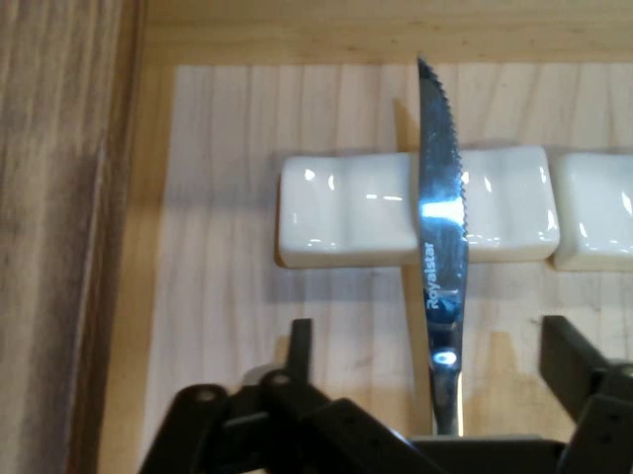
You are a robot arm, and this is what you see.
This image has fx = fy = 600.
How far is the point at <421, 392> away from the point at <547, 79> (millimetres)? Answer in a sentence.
It comes to 142 millimetres.
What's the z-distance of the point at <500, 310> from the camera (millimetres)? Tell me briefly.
Approximately 238 millimetres.
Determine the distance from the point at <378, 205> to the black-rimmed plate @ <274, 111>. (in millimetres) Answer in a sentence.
There isn't a black-rimmed plate in this view.
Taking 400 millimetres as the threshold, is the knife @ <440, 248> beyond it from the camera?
no
